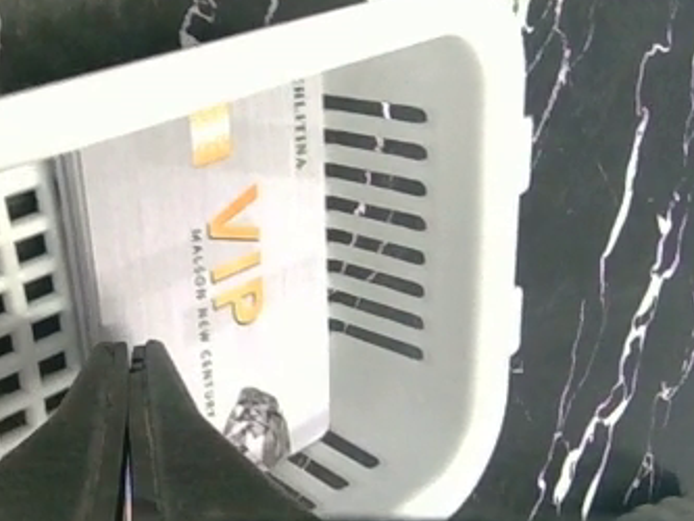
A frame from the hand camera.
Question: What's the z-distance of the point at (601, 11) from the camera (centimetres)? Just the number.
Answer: 27.4

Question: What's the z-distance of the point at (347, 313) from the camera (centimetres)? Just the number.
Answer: 20.5

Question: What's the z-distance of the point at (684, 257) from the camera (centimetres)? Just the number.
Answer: 37.3

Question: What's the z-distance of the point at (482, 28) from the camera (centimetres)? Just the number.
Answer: 16.1

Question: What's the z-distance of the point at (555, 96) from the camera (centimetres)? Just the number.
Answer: 26.8

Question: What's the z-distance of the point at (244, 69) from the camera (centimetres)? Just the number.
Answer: 12.9

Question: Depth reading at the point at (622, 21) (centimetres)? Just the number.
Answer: 28.6

